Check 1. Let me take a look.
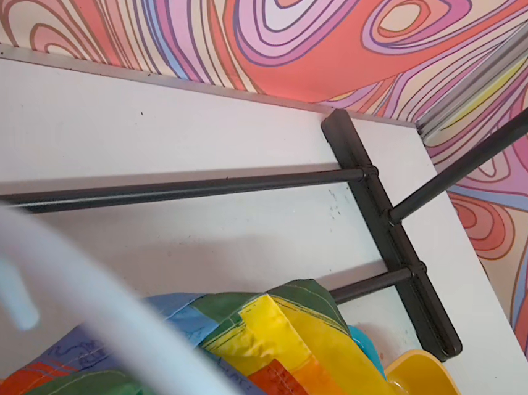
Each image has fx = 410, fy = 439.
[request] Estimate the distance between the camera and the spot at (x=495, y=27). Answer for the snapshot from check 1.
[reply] 71.3 centimetres
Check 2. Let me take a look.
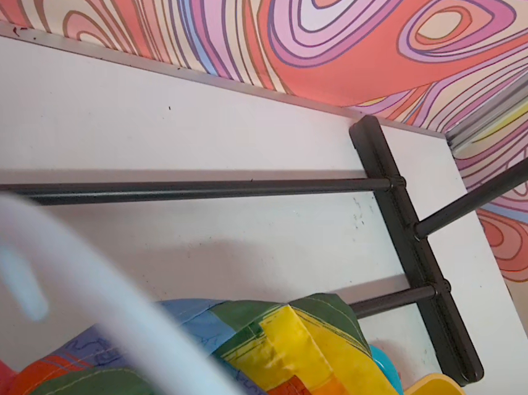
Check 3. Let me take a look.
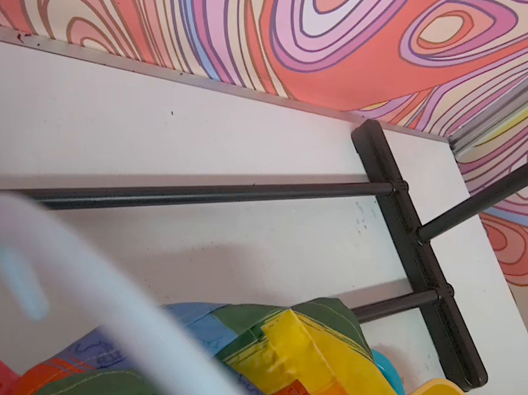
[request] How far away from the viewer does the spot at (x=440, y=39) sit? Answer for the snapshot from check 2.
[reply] 63.9 centimetres
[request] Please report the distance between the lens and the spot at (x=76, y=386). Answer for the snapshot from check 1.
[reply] 15.6 centimetres
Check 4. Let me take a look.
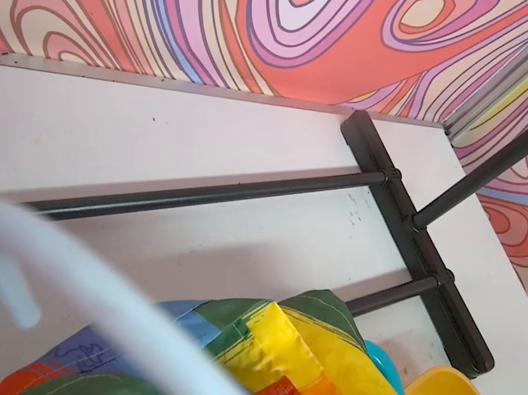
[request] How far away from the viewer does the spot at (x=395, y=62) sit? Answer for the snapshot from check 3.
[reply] 65.8 centimetres
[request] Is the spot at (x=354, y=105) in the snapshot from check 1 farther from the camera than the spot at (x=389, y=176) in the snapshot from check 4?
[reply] Yes
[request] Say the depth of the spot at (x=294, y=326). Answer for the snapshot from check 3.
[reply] 28.5 centimetres
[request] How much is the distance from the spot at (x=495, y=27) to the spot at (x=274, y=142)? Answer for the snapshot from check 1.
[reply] 44.9 centimetres
